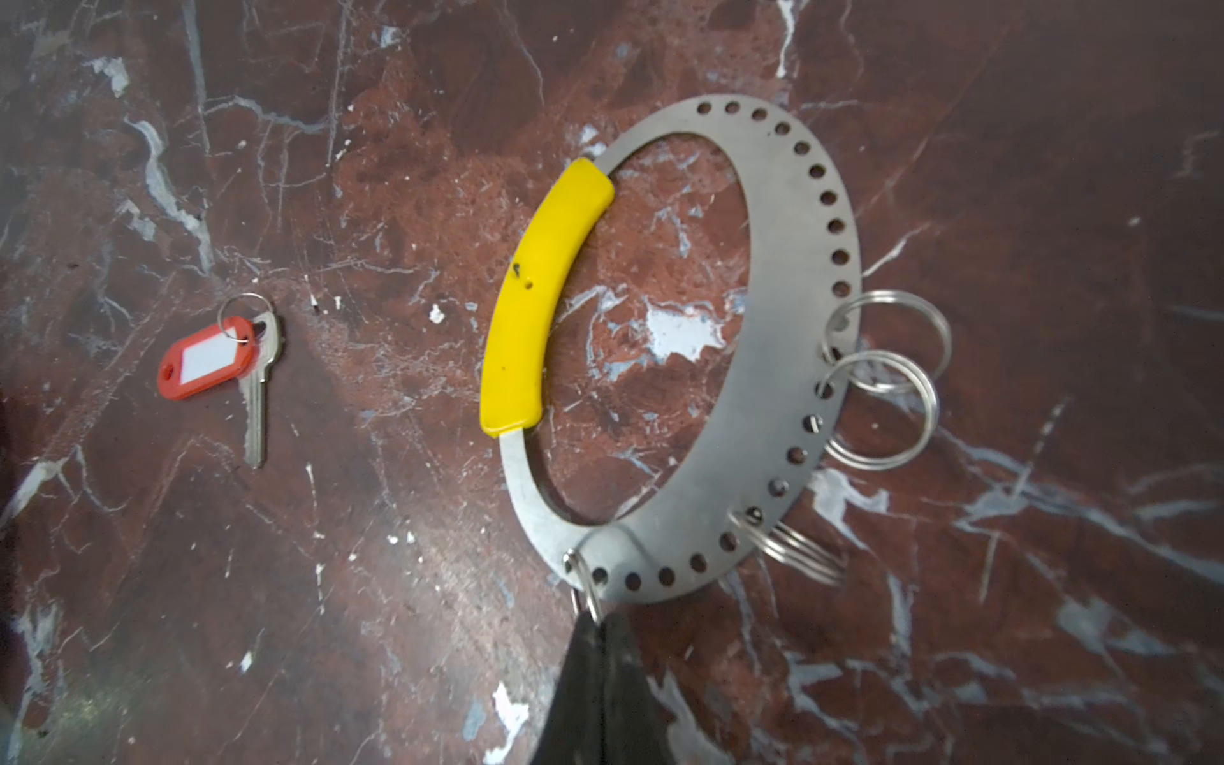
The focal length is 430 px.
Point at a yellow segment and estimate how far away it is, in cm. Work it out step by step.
Position in the image: (575, 203)
Endpoints: (494, 436), (584, 158)
Size in the image = sqrt((584 - 494)**2 + (436 - 158)**2) = 292 px
True size ~ 8.2 cm
Depth = focal length * true size / size in the image = 430 * 8.2 / 292 = 12.1 cm
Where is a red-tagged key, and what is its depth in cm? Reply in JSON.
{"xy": [206, 359], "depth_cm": 16.0}
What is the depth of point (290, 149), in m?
0.18
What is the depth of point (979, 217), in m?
0.10
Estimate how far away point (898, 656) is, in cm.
8.9
